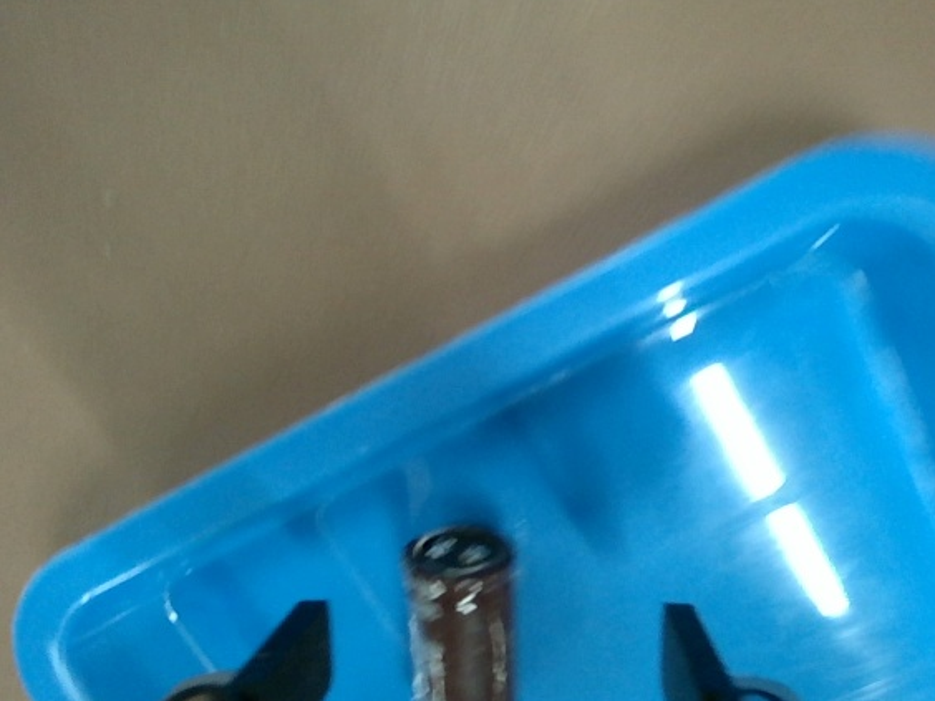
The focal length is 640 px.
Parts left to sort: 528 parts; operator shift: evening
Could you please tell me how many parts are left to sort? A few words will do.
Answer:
528 parts
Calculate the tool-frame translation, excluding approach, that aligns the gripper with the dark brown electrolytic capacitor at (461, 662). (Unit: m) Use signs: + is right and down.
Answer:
-0.009, +0.006
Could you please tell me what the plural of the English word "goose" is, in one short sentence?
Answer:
The plural of "goose" is "geese".
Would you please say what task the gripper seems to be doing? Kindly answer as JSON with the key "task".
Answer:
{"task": "picking up or placing a dark brown cylindrical part in a blue tray"}
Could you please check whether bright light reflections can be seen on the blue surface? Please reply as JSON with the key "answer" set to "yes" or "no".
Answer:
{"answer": "yes"}
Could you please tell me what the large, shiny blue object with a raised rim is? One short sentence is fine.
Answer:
It is a blue plastic tray.
